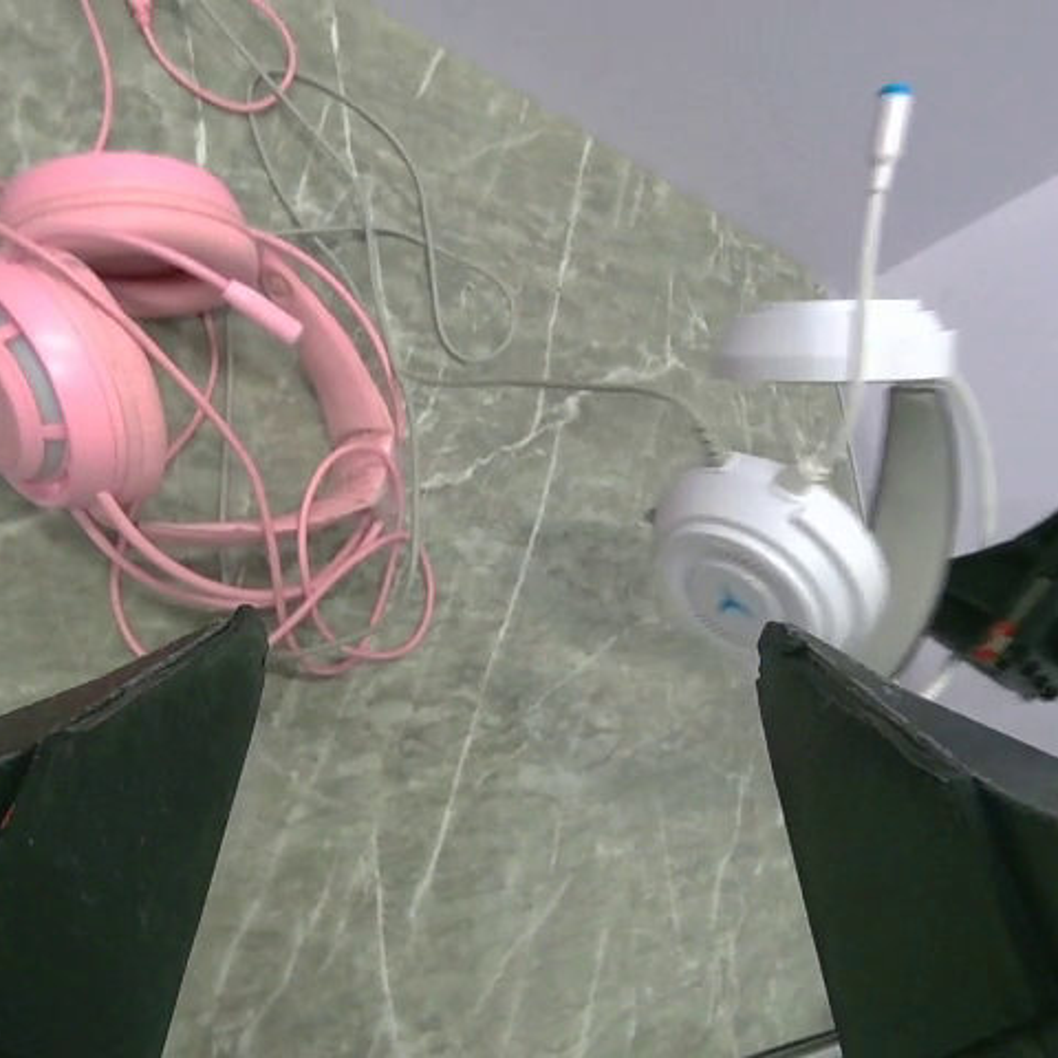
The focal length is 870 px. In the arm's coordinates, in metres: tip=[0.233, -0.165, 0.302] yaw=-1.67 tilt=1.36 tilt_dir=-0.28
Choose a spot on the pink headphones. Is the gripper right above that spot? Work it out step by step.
Pink headphones: at (113, 241)
Spot straight below the gripper: (69, 789)
Gap right in the picture ≈ -0.050 m, after correcting for the viewing angle (in raw pixels, the point is right of the landing spot)
Gap up in the picture ≈ 0.197 m
Picture right, in the arm's axes = (cos(yaw), sin(yaw)) = (cos(-1.67), sin(-1.67)) = (-0.099, -0.995)
Picture up, in the arm's axes = (-sin(yaw), cos(yaw)) = (0.995, -0.099)
Move = gap right × picture right + gap up × picture up = -0.050 × (-0.099, -0.995) + 0.197 × (0.995, -0.099) = (0.201, 0.030) m
Goal = tip + move = (0.233, -0.165) + (0.201, 0.030) = (0.434, -0.135) m
Distance to move = √(0.201² + 0.030²) = 0.203 m
Lined up (within 0.02 m)? 0.203 ≥ 0.02, so no
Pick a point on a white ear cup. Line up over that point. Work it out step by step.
White ear cup: at (759, 545)
Spot straight below the gripper: (69, 789)
Gap right in the picture ≈ 0.155 m
Gap up in the picture ≈ 0.080 m
Picture right, in the arm's axes = (cos(yaw), sin(yaw)) = (cos(-1.67), sin(-1.67)) = (-0.099, -0.995)
Picture up, in the arm's axes = (-sin(yaw), cos(yaw)) = (0.995, -0.099)
Move = gap right × picture right + gap up × picture up = 0.155 × (-0.099, -0.995) + 0.080 × (0.995, -0.099) = (0.064, -0.162) m
Goal = tip + move = (0.233, -0.165) + (0.064, -0.162) = (0.297, -0.327) m
Distance to move = √(0.064² + (-0.162)²) = 0.174 m
Lined up already (within 0.02 m)? 0.174 ≥ 0.02, so no
